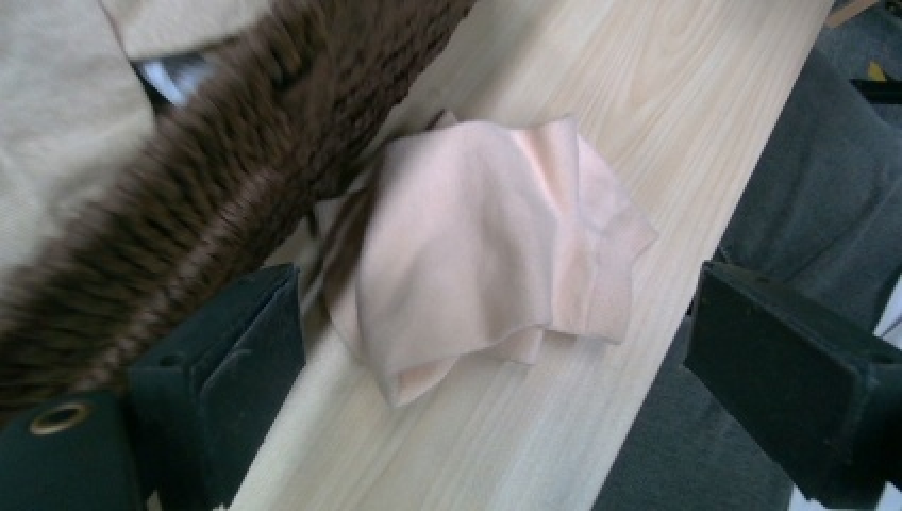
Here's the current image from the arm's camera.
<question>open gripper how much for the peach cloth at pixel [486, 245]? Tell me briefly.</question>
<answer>The breadth of the peach cloth at pixel [486, 245] is about 9.5 cm.</answer>
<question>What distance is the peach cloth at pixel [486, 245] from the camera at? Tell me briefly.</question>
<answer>The depth of the peach cloth at pixel [486, 245] is 16.5 cm.</answer>
